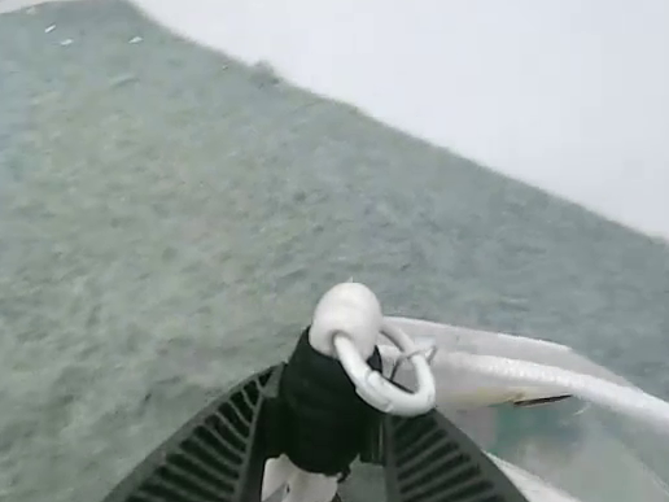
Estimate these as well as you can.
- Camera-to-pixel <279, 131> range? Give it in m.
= 0.518
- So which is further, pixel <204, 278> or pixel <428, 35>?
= pixel <428, 35>
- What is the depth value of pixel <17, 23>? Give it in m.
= 0.622
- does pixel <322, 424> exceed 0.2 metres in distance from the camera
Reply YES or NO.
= NO
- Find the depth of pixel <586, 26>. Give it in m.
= 0.415
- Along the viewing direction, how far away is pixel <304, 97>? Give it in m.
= 0.579
